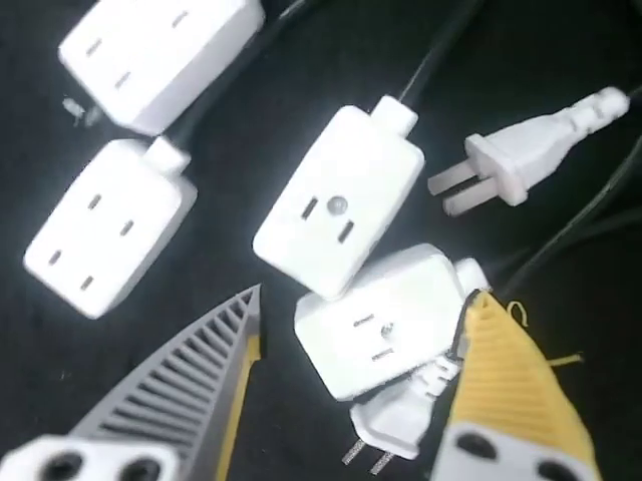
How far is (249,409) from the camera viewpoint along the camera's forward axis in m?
0.162

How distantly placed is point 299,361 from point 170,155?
0.258ft

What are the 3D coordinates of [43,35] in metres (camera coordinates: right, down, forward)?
(-0.080, -0.059, 0.137)

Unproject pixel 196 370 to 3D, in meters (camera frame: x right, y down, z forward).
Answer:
(-0.023, 0.028, 0.094)

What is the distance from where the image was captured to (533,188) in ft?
0.435

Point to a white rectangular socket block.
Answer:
(386, 325)

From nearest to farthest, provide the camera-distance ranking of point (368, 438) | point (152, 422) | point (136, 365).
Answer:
point (152, 422) < point (368, 438) < point (136, 365)

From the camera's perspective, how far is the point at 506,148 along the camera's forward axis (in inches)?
4.53

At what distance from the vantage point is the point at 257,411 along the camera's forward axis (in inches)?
6.36

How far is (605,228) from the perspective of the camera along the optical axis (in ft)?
0.418

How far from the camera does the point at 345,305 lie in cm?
12.6

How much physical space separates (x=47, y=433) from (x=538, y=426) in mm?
176

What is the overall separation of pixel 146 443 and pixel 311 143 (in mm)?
92

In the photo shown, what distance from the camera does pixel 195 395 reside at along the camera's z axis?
0.088 m

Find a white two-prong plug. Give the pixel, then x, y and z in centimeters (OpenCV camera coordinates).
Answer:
[401, 426], at (2.9, 6.0, 14.2)

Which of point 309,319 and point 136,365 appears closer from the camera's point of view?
point 309,319

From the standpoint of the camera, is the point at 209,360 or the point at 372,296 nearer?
the point at 209,360

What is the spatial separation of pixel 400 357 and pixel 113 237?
8.7 cm

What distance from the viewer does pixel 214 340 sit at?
0.338 ft
